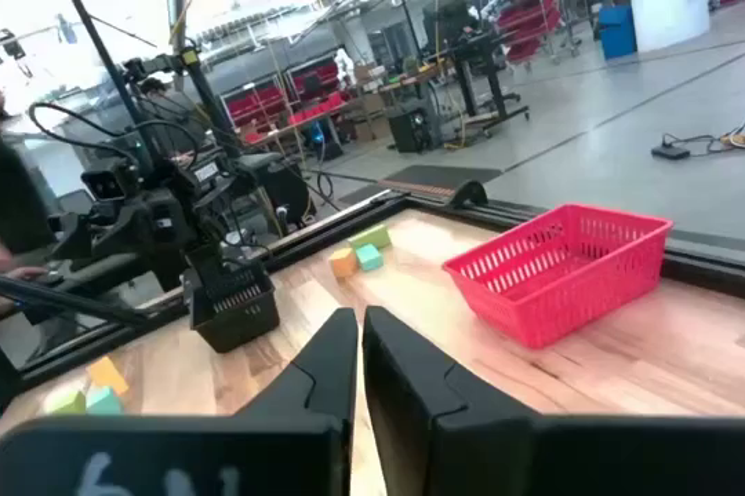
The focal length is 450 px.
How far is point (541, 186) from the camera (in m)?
3.04
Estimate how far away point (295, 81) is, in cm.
398.6
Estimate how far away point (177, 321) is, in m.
0.74
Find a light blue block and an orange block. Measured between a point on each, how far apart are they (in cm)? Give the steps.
Light blue block: at (369, 255), depth ~ 64.2 cm
Orange block: at (105, 374), depth ~ 57.3 cm
Difference across the image ~ 38.0 cm
Depth difference = 64.2 - 57.3 = 6.9 cm
Total distance = sqrt(difference across the image**2 + depth difference**2) = sqrt(38.0**2 + 6.9**2) = 38.6 cm
